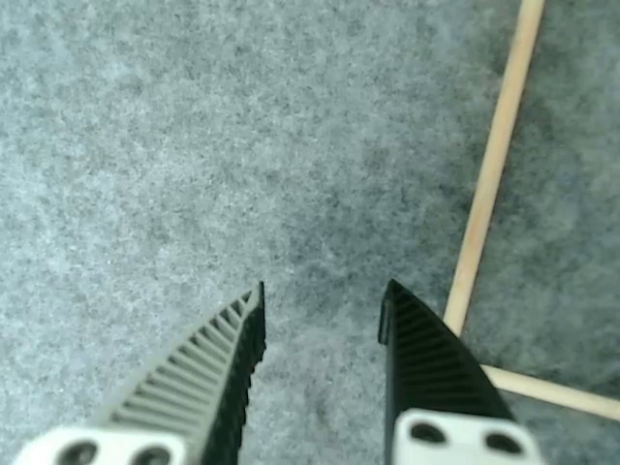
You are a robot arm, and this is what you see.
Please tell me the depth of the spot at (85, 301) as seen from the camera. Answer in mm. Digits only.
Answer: 134
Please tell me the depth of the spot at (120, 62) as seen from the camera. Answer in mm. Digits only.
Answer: 120
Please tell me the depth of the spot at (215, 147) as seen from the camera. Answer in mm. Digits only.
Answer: 121
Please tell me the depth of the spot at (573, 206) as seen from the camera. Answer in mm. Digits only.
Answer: 114
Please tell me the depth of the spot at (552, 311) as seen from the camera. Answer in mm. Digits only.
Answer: 119
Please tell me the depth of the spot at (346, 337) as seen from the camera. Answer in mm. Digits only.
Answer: 126
